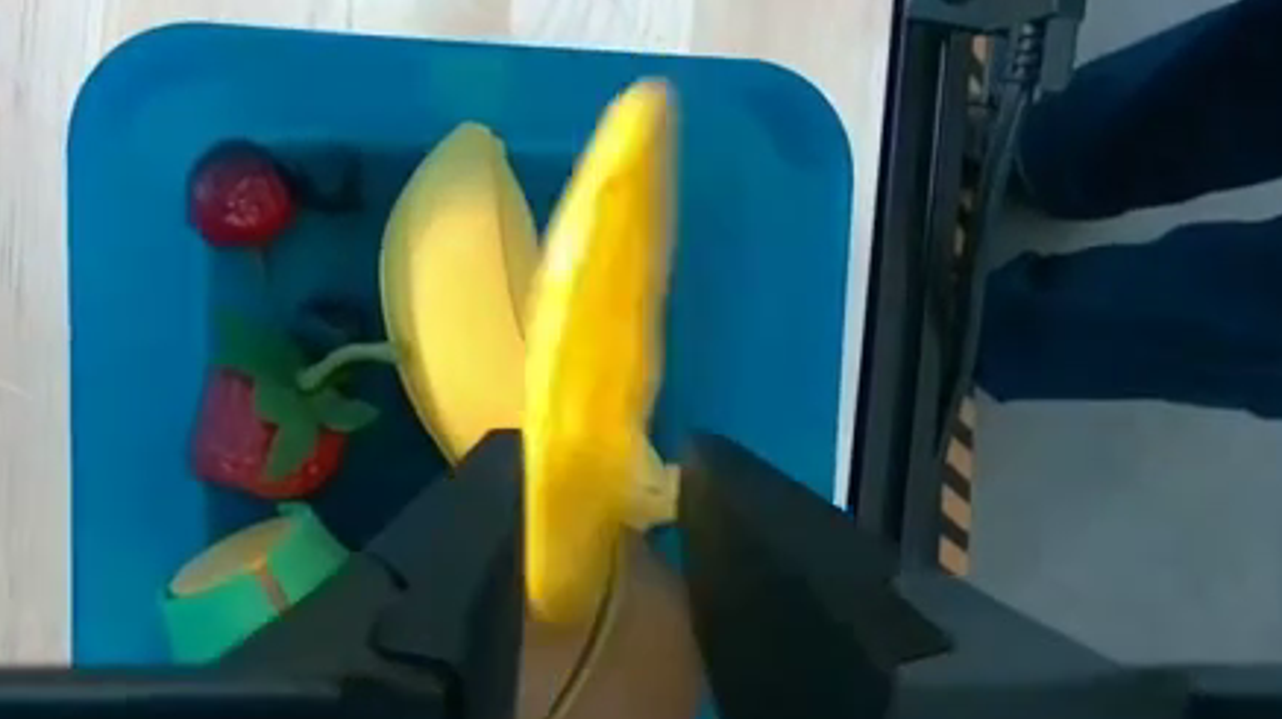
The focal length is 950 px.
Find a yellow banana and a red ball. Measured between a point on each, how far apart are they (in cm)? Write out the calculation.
Yellow banana: at (447, 306), depth ≈ 18.7 cm
Red ball: at (244, 198), depth ≈ 19.2 cm
Offset in the image plane ≈ 4.7 cm
Depth offset = 19.2 − 18.7 = 0.5 cm
Total distance = √(offset in the image plane² + depth offset²) = √(4.7² + 0.5²) = 4.7 cm
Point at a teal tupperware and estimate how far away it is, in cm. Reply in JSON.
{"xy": [761, 189], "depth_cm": 17.8}
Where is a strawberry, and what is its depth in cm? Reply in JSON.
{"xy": [262, 429], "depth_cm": 18.3}
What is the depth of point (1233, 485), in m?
1.252
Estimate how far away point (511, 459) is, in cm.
9.6
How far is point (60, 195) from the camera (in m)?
0.204
